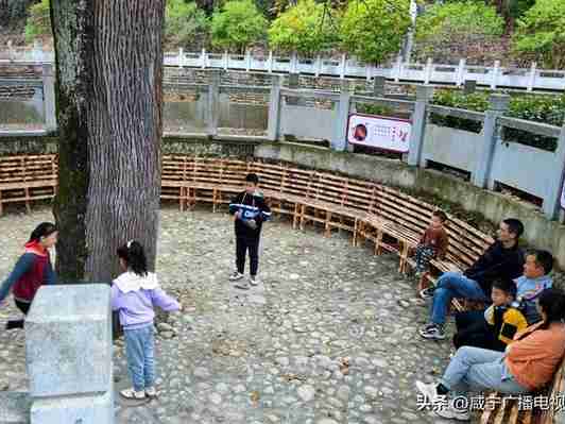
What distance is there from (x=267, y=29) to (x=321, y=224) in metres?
33.8

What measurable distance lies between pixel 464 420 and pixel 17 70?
98.3 ft

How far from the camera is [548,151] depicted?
22.6ft

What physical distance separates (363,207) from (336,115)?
213cm

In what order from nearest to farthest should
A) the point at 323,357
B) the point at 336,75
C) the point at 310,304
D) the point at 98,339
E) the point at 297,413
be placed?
the point at 98,339 < the point at 297,413 < the point at 323,357 < the point at 310,304 < the point at 336,75

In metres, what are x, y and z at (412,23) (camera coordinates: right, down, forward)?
(7.27, -10.51, 30.26)

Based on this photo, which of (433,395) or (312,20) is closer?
(433,395)

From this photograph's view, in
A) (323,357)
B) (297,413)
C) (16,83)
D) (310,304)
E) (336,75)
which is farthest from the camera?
(336,75)

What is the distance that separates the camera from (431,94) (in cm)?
963

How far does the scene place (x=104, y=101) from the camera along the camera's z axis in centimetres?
538

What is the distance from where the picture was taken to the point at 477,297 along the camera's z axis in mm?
6230

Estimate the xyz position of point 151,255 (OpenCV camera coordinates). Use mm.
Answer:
(-1500, 498, 6158)

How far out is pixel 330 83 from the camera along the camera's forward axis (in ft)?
107

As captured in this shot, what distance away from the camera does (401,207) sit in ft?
30.0

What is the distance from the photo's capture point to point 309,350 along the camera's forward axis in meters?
6.06

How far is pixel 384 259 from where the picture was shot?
8.96m

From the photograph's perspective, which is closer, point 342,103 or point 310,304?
point 310,304

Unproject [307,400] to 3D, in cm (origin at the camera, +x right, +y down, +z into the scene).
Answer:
(24, 179, 514)

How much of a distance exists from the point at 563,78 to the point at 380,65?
1065 cm

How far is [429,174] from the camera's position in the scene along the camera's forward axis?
9.38 metres

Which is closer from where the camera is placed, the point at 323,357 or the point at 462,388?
the point at 462,388

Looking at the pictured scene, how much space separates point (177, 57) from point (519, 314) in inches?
1392

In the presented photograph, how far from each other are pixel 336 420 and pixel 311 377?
27.2 inches
